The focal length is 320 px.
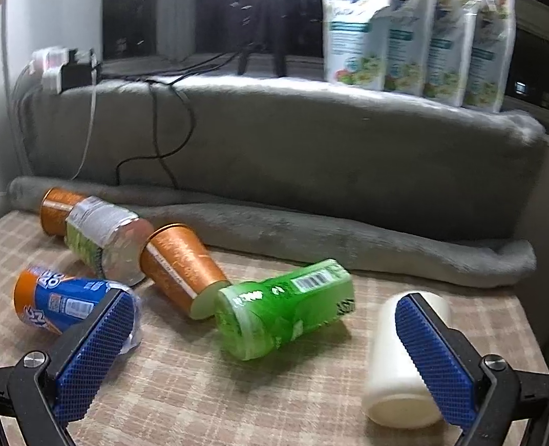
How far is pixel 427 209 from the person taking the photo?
36.8 centimetres

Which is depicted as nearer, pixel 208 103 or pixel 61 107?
pixel 208 103

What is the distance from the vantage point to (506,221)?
1.154 ft

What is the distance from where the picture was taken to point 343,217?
397 millimetres

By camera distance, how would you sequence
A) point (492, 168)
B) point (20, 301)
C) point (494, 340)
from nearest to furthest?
point (20, 301) < point (494, 340) < point (492, 168)

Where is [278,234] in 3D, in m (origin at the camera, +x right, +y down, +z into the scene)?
(0.005, 0.014, 0.375)

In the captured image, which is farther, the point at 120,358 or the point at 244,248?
the point at 244,248

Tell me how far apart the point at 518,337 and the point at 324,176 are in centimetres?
30.9

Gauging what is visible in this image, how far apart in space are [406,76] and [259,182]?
27.2cm

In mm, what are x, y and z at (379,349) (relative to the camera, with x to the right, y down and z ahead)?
(80, 97, 217)

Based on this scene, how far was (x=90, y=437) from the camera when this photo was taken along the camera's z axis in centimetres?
17.2

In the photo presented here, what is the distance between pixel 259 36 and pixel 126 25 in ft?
2.511

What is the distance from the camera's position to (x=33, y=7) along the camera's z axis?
0.379 m

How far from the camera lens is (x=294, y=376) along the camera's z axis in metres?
0.251

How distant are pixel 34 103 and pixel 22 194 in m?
0.161

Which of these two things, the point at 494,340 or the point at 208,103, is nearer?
the point at 494,340

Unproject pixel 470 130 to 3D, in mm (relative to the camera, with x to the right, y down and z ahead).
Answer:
(231, -104, 307)

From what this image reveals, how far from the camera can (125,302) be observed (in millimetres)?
101

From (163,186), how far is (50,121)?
0.798 ft

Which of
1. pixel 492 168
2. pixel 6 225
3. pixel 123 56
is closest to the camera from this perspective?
pixel 492 168

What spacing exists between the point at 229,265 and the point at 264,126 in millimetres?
171

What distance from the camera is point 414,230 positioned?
386mm

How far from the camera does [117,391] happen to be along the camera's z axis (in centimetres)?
21.5
